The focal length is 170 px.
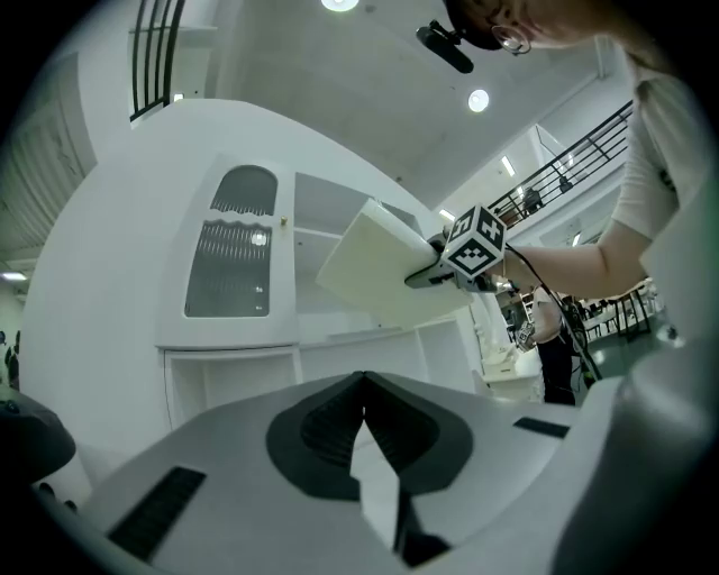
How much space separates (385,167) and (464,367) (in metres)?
4.437

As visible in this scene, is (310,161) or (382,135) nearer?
(310,161)

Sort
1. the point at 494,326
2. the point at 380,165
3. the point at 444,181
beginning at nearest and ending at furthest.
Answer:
the point at 494,326 → the point at 380,165 → the point at 444,181

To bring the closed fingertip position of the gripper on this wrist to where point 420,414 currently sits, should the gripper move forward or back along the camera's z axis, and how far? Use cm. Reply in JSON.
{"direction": "back", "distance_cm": 4.9}

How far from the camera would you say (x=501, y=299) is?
4.495 meters

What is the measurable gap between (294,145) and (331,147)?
42.3 centimetres

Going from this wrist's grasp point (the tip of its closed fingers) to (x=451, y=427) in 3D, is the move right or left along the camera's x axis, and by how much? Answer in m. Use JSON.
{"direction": "right", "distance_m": 0.026}

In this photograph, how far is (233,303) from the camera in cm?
30.4

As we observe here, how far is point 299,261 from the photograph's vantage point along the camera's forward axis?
23.91 inches

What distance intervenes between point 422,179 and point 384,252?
4.990 metres

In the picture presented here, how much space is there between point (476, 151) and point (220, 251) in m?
5.578

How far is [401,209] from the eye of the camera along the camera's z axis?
2.784 feet

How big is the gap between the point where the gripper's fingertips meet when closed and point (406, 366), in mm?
763

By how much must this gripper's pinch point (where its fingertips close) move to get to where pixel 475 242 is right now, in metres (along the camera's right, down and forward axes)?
(0.145, -0.114, 0.085)

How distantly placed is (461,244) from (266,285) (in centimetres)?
38.1

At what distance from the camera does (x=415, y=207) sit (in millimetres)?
1609

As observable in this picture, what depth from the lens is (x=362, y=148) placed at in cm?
307.6

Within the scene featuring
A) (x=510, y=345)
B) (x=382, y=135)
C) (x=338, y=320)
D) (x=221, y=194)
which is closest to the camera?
(x=221, y=194)

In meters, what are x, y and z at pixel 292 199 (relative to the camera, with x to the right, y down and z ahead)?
(-0.214, -0.283, 0.484)

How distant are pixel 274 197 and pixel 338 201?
1.145ft

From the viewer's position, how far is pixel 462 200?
4.541 metres

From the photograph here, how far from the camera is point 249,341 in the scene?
11.41 inches

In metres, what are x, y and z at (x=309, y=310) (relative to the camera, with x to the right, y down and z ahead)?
(-0.195, 0.088, 0.636)

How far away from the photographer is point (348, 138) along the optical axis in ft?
9.271

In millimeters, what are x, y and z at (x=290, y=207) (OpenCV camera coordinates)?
(-212, -246, 467)

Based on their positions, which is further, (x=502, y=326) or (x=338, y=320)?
(x=502, y=326)

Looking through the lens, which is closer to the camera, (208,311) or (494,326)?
(208,311)
